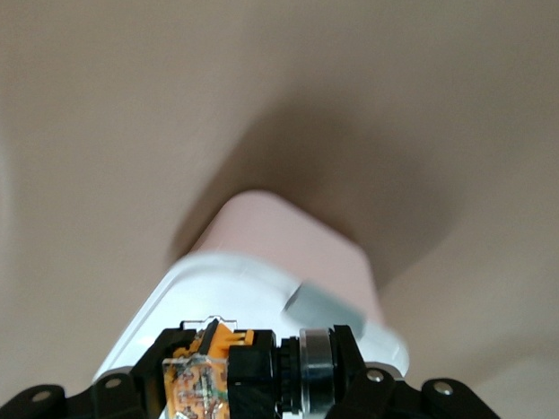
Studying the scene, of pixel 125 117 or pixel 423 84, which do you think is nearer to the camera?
pixel 423 84

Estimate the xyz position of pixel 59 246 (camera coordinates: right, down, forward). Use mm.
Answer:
(-308, 52, 481)

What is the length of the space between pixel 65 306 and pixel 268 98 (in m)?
0.49

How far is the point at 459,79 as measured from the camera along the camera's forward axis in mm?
299

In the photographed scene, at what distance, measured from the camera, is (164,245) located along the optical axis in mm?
456

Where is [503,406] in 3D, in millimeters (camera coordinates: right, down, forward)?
(385, 339, 589)

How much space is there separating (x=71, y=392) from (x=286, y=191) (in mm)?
741

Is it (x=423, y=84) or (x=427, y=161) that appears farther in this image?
(x=427, y=161)

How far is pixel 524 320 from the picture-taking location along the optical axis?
0.46 meters

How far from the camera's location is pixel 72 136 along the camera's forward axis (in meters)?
0.38

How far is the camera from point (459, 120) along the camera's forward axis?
1.048 ft

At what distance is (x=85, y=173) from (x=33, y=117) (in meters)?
0.08

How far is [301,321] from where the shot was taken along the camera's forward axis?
0.27 metres

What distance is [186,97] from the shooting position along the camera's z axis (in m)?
0.34

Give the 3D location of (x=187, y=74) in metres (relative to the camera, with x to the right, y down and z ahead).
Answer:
(-0.086, -0.126, 0.323)

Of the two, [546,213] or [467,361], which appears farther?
[467,361]

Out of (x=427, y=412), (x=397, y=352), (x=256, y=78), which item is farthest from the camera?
(x=256, y=78)

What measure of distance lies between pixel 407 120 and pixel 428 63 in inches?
2.03

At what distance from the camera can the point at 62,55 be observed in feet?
1.07

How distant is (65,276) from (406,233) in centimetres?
49.2

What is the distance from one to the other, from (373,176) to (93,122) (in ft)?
0.98

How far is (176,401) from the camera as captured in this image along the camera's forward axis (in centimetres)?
12.8

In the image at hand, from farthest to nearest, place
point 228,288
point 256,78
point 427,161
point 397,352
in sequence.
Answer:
point 427,161, point 256,78, point 397,352, point 228,288
